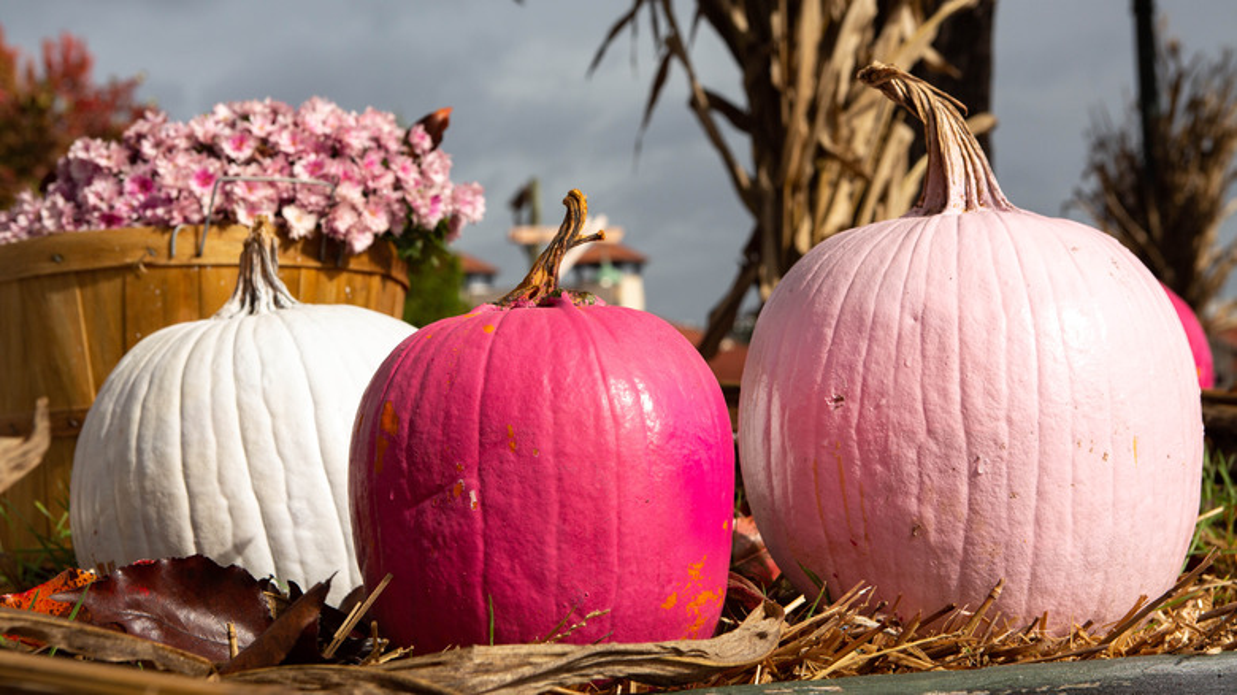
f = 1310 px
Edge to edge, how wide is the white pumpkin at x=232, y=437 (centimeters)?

24.4 centimeters

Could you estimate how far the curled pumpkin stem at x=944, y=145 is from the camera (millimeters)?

828 millimeters

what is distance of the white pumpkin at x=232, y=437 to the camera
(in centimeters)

88.0 centimeters

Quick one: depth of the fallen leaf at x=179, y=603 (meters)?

0.719 meters

